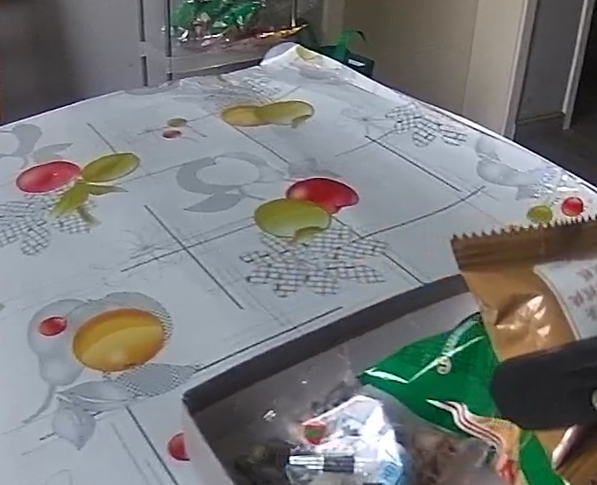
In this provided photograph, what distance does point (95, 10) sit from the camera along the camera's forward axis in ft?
4.65

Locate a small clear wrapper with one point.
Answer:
(337, 468)

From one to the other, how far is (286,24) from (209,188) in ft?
3.66

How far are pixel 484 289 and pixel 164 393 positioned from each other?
22.0 centimetres

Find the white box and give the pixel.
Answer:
[215,433]

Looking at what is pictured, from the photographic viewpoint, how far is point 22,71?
138.8 centimetres

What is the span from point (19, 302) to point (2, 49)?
1.18 metres

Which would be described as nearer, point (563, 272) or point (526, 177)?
point (563, 272)

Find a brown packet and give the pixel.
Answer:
(539, 293)

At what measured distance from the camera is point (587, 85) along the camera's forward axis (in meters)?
3.07

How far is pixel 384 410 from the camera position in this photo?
0.27 meters

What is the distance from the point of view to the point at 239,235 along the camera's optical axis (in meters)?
0.46

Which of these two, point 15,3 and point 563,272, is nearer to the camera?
point 563,272

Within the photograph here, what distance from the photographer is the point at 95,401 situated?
1.058 ft

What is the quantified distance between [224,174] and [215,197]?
0.128ft

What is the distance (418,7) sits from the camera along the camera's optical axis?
2.16 meters

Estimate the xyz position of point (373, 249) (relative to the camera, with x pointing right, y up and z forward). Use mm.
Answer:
(51, -4, 444)

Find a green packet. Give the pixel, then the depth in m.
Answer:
[443, 389], 0.271 m

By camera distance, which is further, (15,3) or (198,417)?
(15,3)

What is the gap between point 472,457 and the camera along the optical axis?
0.27 m

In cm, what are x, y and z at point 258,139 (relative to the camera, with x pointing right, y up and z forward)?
(-3.6, 9.3, 58.5)
